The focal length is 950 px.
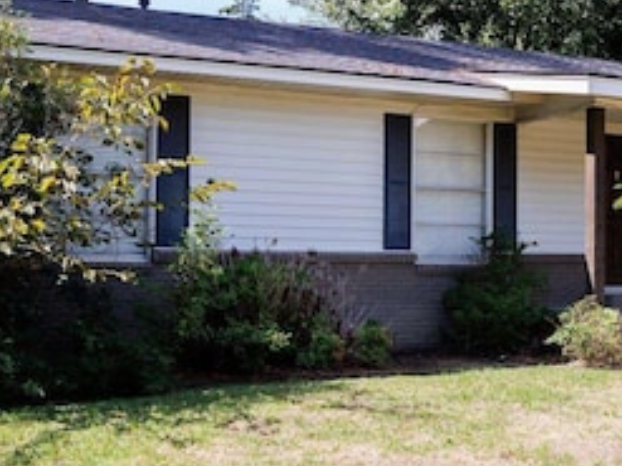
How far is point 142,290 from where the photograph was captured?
31.5 feet

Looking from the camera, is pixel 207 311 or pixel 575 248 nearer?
pixel 207 311

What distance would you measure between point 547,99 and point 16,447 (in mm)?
7162

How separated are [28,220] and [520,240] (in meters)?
6.43

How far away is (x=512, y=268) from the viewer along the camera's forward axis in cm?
1109

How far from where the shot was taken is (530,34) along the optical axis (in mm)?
22576

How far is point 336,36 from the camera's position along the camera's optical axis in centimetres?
1387

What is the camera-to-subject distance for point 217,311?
363 inches

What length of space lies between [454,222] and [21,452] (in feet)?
22.2

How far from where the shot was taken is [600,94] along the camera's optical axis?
1002 centimetres

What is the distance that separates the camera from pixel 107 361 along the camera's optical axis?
8155 millimetres

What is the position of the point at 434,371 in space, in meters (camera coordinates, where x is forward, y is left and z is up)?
(9.46, -1.25, -1.39)

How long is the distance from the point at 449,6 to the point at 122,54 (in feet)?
49.8

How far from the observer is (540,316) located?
1071 centimetres

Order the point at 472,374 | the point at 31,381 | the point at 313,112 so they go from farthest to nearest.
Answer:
the point at 313,112 → the point at 472,374 → the point at 31,381

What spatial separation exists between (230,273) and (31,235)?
7.66ft

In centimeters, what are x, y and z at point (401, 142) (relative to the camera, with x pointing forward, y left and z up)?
(1136, -111, 109)

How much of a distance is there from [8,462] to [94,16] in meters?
7.19

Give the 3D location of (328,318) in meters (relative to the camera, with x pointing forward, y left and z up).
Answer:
(9.66, -0.20, -0.86)

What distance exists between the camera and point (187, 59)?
32.0ft

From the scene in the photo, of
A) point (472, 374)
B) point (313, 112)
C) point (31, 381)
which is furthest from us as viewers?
point (313, 112)

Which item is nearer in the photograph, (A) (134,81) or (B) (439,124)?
(A) (134,81)
